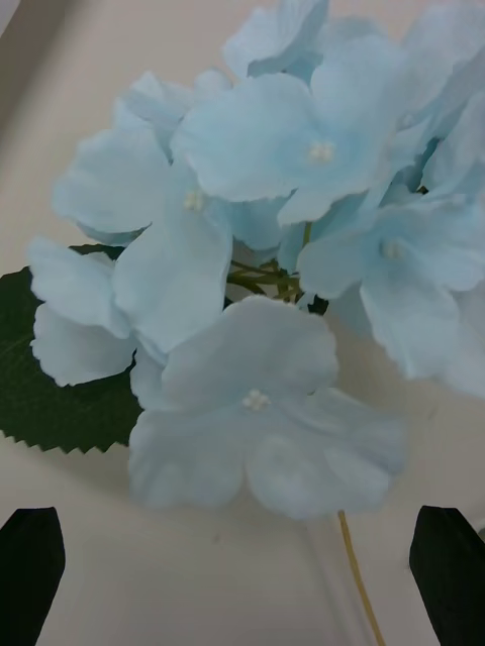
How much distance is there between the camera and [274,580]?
0.176 meters

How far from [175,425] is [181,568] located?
0.393 ft

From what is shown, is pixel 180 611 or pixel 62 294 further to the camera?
pixel 180 611

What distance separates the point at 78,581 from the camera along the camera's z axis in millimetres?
172

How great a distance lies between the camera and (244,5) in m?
0.196

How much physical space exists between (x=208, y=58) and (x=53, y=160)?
0.091 metres

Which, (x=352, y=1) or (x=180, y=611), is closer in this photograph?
(x=180, y=611)

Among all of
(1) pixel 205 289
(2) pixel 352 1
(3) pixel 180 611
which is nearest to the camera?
(1) pixel 205 289

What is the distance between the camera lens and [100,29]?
191 mm

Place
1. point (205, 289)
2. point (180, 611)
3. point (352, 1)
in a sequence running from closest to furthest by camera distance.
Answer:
point (205, 289), point (180, 611), point (352, 1)

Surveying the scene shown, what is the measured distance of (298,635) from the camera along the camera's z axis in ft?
0.575

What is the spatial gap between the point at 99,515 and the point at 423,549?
135mm

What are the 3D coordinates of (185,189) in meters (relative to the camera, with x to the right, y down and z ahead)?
(-0.013, -0.031, 0.092)

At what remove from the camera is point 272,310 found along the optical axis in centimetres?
7.7

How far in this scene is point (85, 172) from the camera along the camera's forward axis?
99 mm

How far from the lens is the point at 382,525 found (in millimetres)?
181

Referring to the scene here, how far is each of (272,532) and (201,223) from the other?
0.486ft

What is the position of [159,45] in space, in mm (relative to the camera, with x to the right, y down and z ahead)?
(-40, -136, 192)

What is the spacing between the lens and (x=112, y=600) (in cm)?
17.2

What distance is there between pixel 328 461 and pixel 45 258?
83mm

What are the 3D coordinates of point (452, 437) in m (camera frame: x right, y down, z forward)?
(0.100, 0.054, 0.186)

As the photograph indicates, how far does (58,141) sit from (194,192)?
0.134 metres

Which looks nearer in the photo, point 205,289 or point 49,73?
point 205,289
